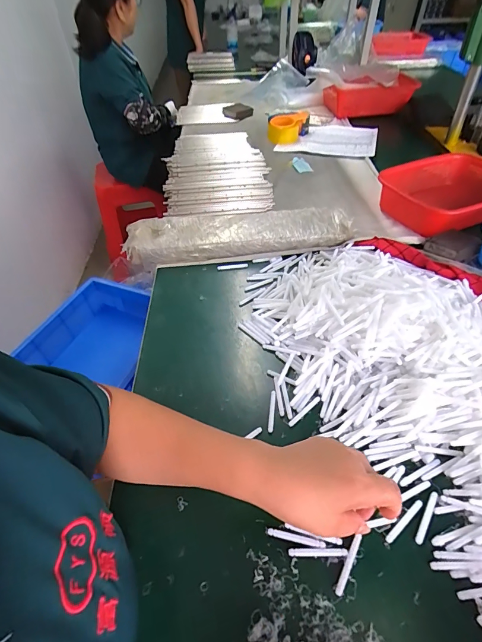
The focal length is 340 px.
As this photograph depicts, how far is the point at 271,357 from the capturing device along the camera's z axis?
1.681 ft

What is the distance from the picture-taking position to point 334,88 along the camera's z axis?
3.662 feet

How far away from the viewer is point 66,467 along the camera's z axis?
22.8 centimetres

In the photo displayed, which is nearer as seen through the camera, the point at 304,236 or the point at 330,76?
the point at 304,236

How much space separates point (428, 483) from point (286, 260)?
1.414 feet

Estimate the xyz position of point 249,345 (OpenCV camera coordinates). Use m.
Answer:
(0.012, 0.037, 0.528)

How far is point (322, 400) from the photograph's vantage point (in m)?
0.457

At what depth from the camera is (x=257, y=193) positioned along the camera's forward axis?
2.431 feet

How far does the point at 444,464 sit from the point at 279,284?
0.360m

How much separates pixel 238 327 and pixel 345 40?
61.43 inches

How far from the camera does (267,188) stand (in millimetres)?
746

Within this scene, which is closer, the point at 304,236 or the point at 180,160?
the point at 304,236

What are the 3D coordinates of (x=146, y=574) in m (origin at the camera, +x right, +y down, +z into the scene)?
(-0.093, 0.251, 0.334)

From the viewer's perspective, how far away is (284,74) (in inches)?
55.75

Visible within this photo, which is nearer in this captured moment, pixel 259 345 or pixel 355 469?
pixel 355 469

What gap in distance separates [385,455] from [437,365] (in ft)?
0.468

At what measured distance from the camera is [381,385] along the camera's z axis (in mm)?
454

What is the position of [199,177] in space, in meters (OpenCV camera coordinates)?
(-0.094, -0.327, 0.769)

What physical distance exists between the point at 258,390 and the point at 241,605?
232 mm

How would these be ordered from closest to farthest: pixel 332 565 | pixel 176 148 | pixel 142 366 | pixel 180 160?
pixel 332 565, pixel 142 366, pixel 180 160, pixel 176 148

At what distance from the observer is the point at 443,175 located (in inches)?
31.84

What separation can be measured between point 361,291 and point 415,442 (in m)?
0.238

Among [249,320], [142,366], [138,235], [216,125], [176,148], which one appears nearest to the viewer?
[142,366]
